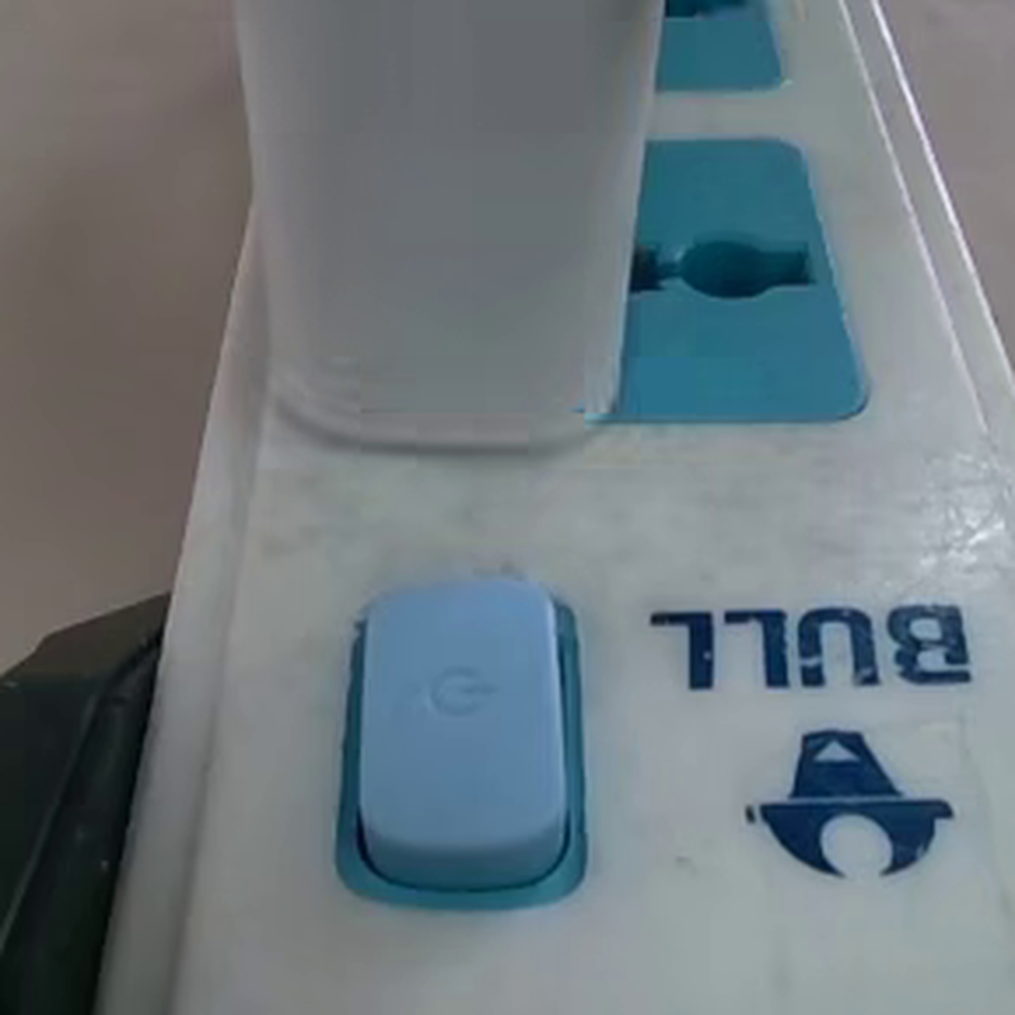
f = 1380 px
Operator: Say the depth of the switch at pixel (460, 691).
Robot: Somewhere near 7.7 centimeters.
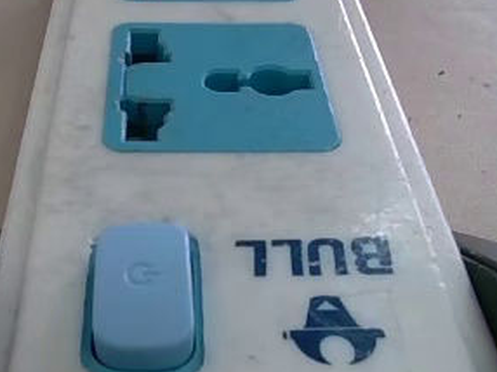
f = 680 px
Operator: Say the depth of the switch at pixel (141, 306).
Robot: Somewhere near 7.1 centimeters.
